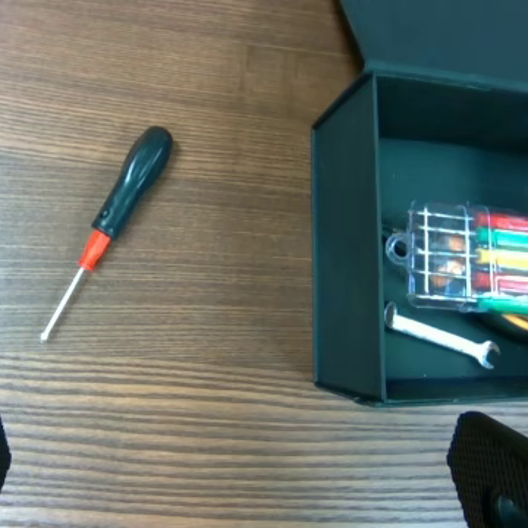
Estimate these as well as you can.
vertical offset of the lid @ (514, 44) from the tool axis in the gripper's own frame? It's 66 millimetres up in the gripper's frame.
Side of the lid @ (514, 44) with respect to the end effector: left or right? My answer: right.
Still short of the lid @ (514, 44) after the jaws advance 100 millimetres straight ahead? Yes
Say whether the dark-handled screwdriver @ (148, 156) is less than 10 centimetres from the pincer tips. No
